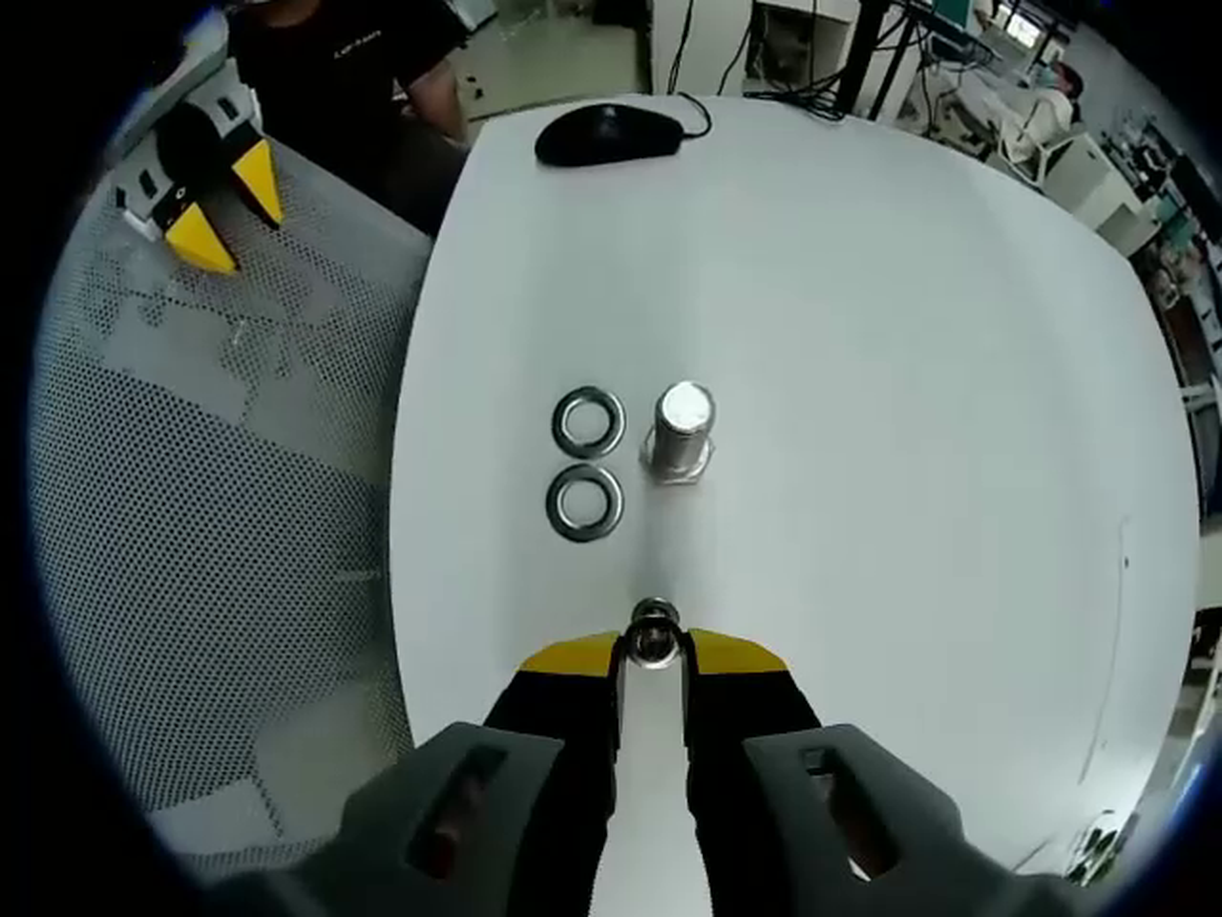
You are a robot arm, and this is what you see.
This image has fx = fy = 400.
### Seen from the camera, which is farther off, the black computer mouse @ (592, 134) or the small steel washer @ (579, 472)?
The black computer mouse

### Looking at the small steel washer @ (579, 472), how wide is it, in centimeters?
About 3.5 cm

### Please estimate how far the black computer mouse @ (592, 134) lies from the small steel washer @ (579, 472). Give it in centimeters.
About 24.4 cm

